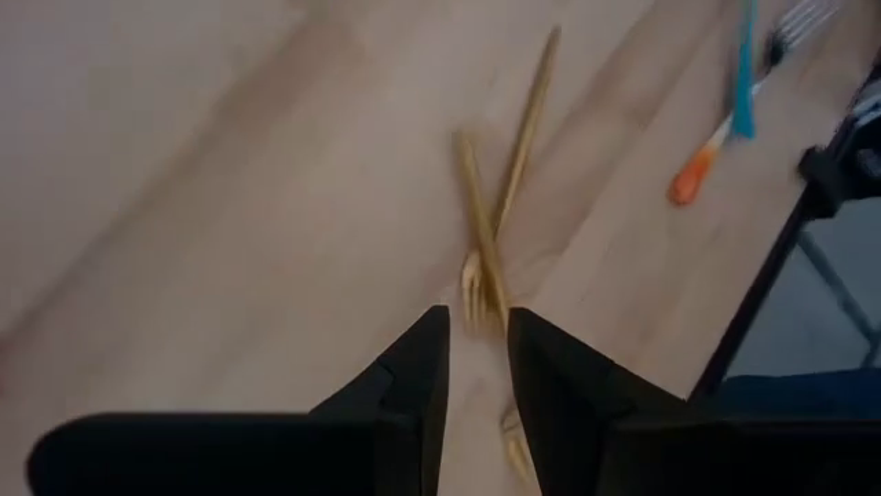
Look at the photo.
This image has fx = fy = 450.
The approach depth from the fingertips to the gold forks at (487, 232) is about 5.4 in.
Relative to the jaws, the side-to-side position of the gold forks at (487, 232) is 0.5 in right.
